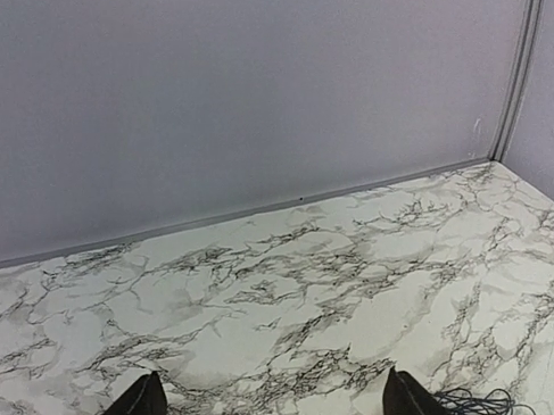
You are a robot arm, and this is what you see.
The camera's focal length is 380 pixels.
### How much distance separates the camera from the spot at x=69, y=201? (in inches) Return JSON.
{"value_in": 20.3}

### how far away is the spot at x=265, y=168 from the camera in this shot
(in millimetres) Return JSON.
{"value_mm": 620}

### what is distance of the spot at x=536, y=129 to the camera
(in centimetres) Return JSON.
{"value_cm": 73.9}

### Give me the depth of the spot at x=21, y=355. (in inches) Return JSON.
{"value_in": 14.8}

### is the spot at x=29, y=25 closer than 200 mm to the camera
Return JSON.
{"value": false}

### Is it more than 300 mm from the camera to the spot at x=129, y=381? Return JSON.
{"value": true}

